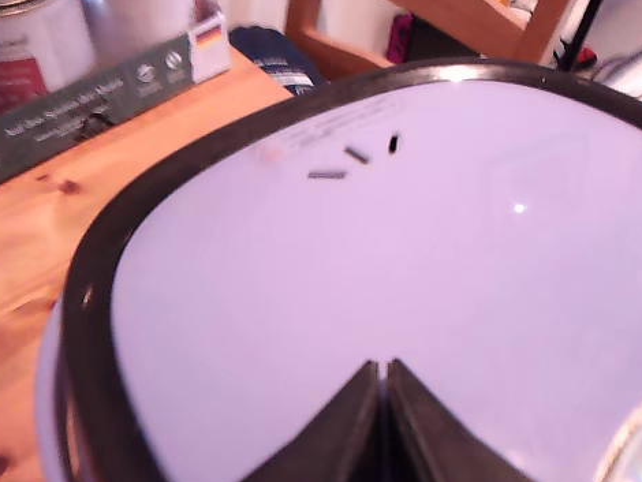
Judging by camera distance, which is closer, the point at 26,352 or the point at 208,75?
the point at 26,352

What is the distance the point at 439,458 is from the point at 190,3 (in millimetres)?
488

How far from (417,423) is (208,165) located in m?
0.14

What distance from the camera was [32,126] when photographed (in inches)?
18.33

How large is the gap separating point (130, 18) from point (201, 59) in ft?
0.22

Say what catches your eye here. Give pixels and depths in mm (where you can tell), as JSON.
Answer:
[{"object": "lid", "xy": [462, 265]}, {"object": "green box", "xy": [66, 115], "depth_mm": 480}]

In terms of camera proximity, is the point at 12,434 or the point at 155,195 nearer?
the point at 155,195

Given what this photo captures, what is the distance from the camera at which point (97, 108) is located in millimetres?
495

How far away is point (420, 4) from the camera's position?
69.4cm

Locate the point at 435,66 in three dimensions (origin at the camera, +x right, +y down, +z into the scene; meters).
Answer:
(0.048, -0.073, 0.256)

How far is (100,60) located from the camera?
1.646ft

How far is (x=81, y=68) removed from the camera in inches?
18.98

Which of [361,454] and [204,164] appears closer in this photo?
[361,454]

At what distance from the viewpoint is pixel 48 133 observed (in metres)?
0.48

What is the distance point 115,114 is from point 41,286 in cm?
16.2

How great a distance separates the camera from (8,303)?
0.40 metres

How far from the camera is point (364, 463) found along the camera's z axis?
10.0 centimetres

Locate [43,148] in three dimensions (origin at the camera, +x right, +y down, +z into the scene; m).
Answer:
(-0.208, -0.070, 0.479)
